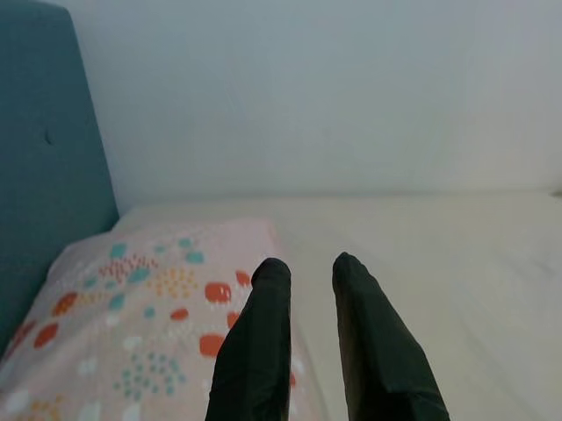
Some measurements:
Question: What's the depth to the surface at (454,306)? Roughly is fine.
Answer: 24 inches

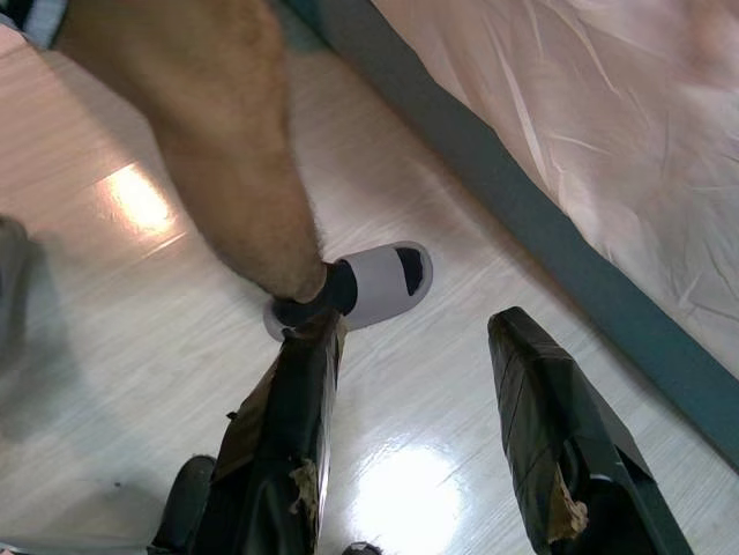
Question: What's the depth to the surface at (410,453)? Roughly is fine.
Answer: 24 inches

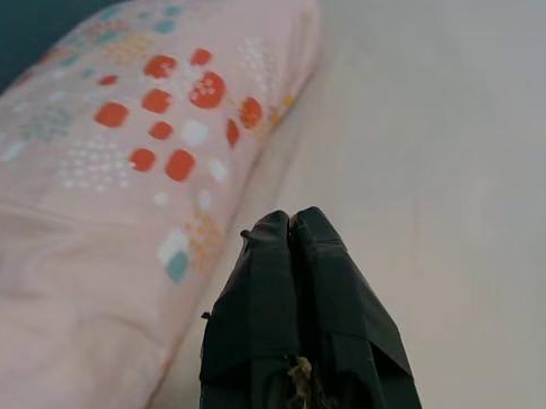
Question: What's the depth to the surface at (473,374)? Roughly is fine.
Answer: 14 inches

